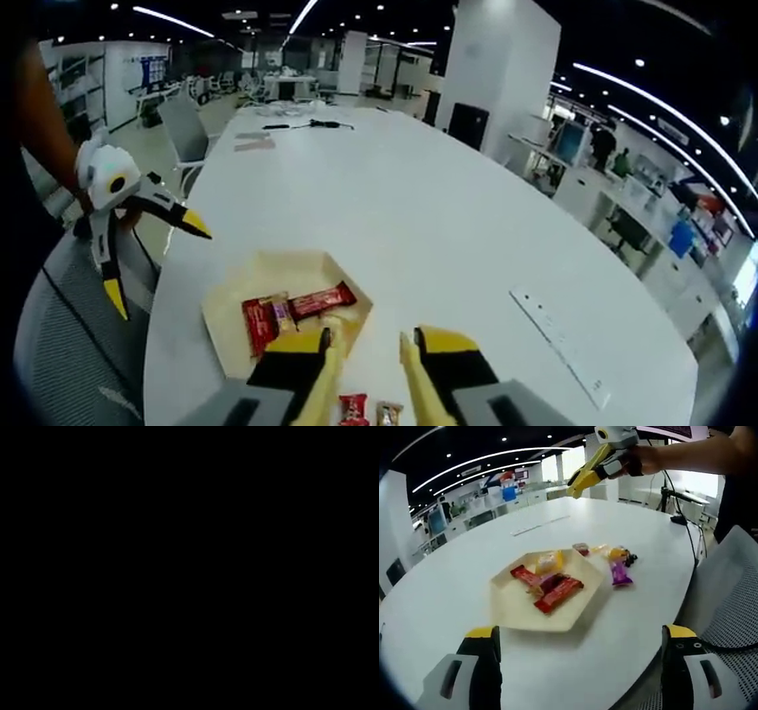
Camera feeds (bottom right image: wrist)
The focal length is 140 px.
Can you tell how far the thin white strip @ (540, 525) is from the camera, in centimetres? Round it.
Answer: ~60 centimetres
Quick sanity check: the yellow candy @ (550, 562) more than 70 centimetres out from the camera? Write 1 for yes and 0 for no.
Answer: 0
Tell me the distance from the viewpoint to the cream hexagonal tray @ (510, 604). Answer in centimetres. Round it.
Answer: ~24 centimetres
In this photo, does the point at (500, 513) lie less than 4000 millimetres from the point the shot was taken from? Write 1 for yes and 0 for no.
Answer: 1
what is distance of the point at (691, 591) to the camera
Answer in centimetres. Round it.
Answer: ~20 centimetres
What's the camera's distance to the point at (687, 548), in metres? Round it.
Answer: ~0.32 metres
